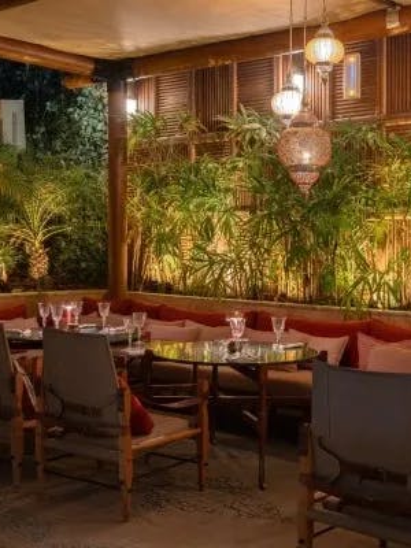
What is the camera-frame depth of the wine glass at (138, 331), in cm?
634.0
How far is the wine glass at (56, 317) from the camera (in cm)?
704.1
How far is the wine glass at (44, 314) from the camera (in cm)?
695.1
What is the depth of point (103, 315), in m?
6.793
